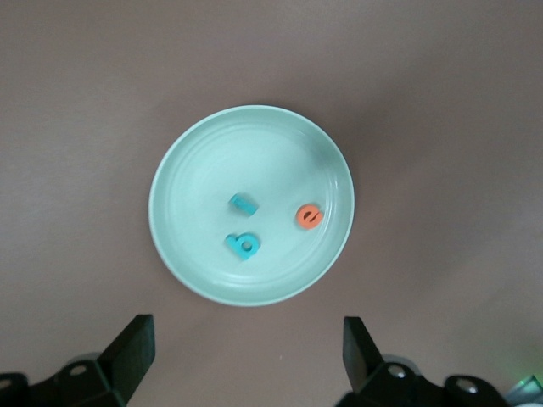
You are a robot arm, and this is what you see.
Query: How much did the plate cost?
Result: Can't tell from the photo.
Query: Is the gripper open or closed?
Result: It's open.
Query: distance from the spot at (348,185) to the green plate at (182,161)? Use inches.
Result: about 6.4 inches
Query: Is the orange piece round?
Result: Yes, it looks round.
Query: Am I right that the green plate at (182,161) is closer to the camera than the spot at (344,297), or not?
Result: yes
